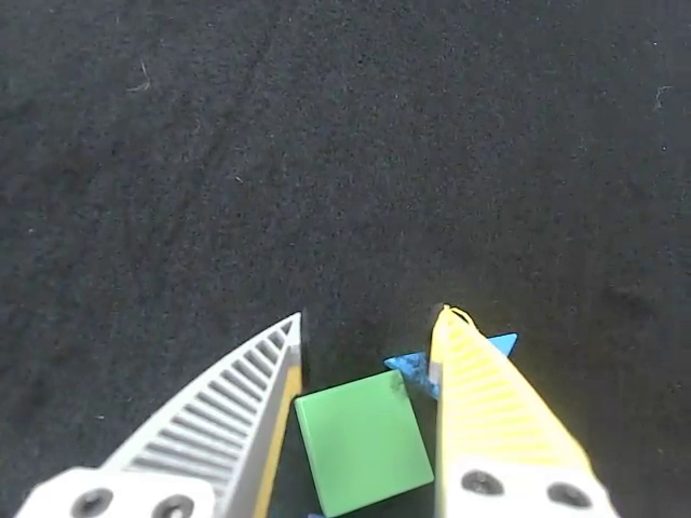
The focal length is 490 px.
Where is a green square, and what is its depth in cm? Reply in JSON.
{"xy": [358, 425], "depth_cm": 15.0}
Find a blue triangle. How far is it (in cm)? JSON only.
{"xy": [411, 364], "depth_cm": 16.7}
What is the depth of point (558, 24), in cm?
23.2
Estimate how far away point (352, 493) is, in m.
0.143
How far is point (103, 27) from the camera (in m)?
0.195
